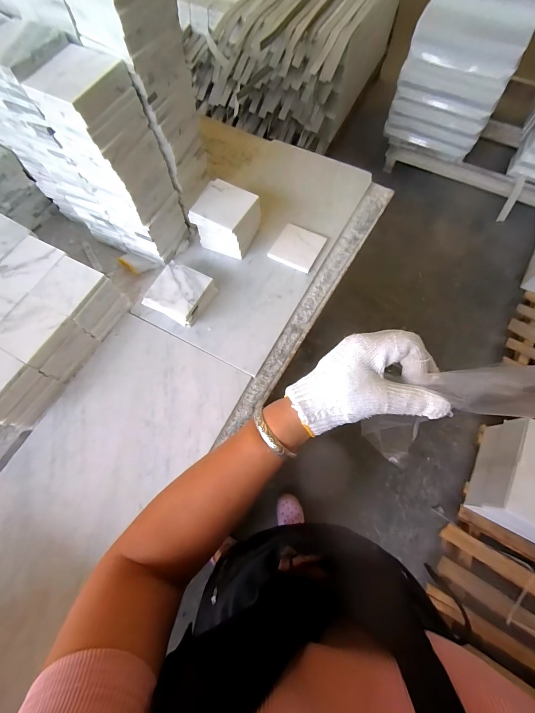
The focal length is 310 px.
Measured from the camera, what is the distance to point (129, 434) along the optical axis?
54.2 cm

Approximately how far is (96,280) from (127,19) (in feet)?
1.169

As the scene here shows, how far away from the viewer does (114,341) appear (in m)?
0.616

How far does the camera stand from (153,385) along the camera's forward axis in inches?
22.53

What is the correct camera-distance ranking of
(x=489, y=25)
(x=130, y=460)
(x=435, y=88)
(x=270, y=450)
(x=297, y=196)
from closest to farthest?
(x=270, y=450)
(x=130, y=460)
(x=297, y=196)
(x=489, y=25)
(x=435, y=88)

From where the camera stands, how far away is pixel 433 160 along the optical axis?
1645 mm

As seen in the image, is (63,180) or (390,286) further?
(390,286)

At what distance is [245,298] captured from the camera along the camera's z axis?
643mm

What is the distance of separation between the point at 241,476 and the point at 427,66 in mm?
1848

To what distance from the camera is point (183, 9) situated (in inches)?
50.29

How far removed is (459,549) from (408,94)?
192.4 centimetres

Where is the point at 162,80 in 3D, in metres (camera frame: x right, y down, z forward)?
(-0.153, -0.403, 0.447)

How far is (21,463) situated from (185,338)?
349 millimetres

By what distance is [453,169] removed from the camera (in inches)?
64.33

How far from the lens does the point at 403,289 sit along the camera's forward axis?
1.596 metres

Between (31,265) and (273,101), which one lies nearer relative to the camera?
(31,265)

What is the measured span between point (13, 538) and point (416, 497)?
1294 millimetres

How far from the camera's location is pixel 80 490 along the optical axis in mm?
510

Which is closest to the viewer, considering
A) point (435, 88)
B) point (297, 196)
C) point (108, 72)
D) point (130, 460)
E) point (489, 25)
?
point (108, 72)

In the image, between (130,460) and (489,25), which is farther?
(489,25)

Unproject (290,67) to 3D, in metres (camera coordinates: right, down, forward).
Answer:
(0.097, -1.208, 1.279)

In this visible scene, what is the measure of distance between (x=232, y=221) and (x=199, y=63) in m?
1.378

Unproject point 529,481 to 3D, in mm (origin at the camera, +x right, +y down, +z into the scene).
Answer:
(915, 435, 1069)
